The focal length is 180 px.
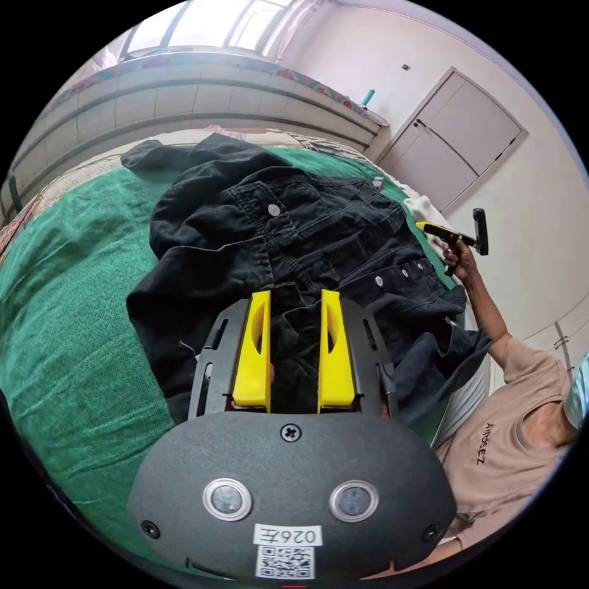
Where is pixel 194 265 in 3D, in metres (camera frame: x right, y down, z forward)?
(-0.086, -0.025, 0.139)

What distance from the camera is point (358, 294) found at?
23.4 cm

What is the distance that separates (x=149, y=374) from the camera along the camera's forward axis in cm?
10.8

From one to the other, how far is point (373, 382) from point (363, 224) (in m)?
0.292

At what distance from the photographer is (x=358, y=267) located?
0.255m

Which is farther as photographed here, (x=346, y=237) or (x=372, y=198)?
(x=372, y=198)

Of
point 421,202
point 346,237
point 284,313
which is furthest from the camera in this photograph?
point 421,202

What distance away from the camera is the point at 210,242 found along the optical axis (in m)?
0.169

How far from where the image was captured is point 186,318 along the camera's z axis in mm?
134

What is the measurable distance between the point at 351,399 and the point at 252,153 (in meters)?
0.326

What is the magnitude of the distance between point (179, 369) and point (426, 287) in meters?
0.435

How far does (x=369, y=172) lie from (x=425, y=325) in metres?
0.609

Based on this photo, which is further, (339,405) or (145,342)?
(145,342)

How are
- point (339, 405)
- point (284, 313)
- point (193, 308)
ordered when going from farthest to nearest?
1. point (284, 313)
2. point (193, 308)
3. point (339, 405)

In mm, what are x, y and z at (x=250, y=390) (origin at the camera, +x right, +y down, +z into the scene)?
(-18, 38, 64)

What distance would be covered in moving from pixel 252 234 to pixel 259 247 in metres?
0.020

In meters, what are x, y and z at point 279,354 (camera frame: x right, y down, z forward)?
(-0.013, 0.054, 0.154)

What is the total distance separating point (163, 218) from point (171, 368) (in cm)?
15.1

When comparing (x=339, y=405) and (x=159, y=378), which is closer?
(x=339, y=405)

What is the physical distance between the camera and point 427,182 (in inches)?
56.51

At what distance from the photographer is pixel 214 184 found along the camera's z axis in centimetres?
19.1

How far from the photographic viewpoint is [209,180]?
18.5cm

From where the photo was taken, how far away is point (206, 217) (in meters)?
0.171
